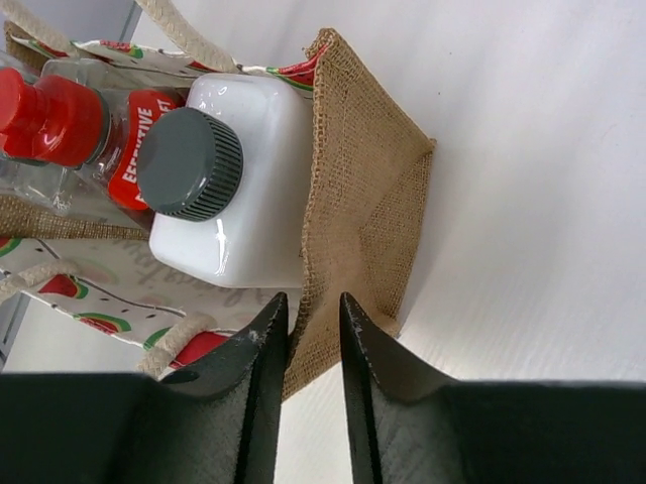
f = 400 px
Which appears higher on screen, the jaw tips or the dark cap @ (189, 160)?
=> The dark cap @ (189, 160).
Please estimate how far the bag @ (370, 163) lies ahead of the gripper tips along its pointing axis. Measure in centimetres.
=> 6.2 cm.
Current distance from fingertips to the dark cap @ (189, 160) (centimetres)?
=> 6.6 cm.
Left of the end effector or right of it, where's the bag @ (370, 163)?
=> Right.
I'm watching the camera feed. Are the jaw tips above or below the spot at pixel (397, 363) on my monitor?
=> Above.
